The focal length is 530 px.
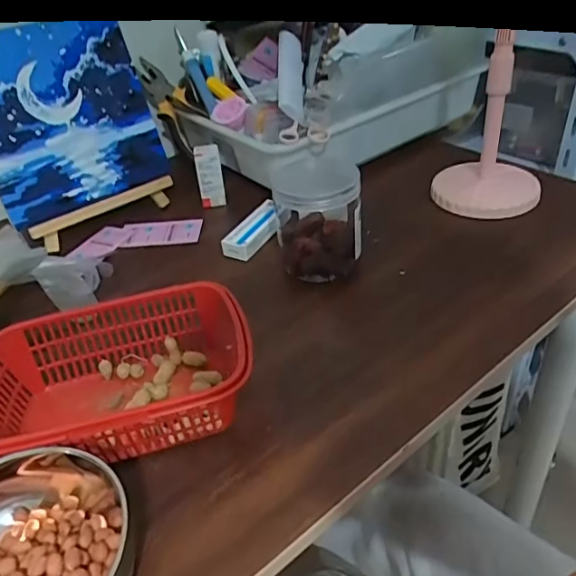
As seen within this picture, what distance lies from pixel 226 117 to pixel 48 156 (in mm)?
211

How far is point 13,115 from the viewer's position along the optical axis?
1.802 feet

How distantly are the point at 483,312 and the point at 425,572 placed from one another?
0.29 metres

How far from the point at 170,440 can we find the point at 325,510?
0.402 ft

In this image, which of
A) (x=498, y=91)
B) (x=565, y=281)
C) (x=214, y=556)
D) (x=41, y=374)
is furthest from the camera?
(x=498, y=91)

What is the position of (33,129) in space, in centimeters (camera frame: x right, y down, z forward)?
(-27.2, -17.0, 56.2)

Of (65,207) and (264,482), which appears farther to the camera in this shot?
(65,207)

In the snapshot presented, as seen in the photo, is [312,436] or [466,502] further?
[466,502]

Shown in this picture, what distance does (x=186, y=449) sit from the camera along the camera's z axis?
0.39 metres

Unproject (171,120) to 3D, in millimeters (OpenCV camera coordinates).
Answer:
(-154, -222, 696)

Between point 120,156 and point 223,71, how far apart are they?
0.17 metres

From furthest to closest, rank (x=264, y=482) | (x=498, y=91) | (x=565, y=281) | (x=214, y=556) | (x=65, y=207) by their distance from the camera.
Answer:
(x=65, y=207) → (x=498, y=91) → (x=565, y=281) → (x=264, y=482) → (x=214, y=556)

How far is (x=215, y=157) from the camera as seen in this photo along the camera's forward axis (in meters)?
0.63

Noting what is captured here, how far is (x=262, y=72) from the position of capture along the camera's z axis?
0.68 metres

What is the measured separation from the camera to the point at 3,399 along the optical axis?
15.93 inches

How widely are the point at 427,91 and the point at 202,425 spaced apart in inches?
21.25

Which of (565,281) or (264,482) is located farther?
(565,281)

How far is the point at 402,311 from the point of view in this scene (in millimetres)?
494

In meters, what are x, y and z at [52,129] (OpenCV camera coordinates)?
(-0.255, -0.172, 0.572)

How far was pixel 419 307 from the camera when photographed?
491 mm

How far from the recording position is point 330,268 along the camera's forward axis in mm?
525

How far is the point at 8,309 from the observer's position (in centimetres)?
56.1

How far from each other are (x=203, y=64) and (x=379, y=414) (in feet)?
1.66
